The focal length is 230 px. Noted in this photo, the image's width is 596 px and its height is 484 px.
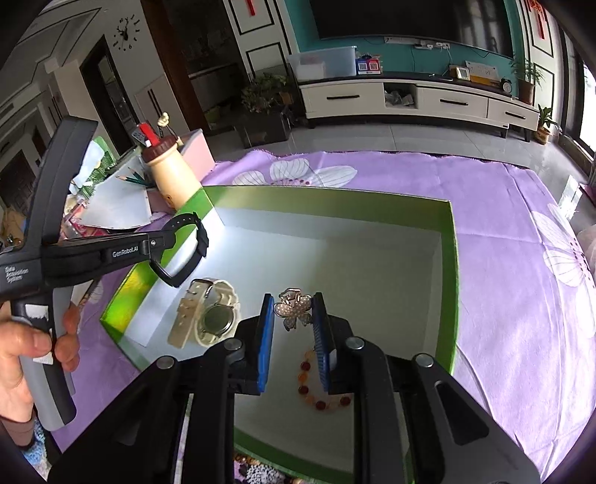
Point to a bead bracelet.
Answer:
(316, 391)

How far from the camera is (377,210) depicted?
0.633 ft

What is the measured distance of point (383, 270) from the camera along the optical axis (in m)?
0.209

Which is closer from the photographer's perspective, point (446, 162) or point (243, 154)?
point (446, 162)

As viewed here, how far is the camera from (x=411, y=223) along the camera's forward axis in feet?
0.609

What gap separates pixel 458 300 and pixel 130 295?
280mm

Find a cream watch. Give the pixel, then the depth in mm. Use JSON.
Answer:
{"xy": [208, 316], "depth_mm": 203}

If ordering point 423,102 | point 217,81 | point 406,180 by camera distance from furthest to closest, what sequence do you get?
point 217,81 → point 423,102 → point 406,180

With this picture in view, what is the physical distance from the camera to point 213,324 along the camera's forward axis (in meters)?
0.196

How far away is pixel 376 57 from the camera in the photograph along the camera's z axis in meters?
1.179

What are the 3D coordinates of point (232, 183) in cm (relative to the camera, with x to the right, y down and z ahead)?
(-11.6, -11.0, 41.0)

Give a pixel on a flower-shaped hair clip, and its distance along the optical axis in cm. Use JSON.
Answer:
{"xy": [293, 309], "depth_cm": 12.3}

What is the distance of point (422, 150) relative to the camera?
114.3cm

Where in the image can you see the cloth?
(502, 261)

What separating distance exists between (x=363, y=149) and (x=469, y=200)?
45.91 inches

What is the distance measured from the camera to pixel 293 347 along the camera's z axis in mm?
181

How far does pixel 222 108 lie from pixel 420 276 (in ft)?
11.243

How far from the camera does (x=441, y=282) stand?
0.488 feet

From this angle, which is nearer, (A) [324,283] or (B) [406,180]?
(A) [324,283]

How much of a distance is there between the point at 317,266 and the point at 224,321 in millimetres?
107

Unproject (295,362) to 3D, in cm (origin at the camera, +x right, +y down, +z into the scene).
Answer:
(0.0, 10.0, 17.1)
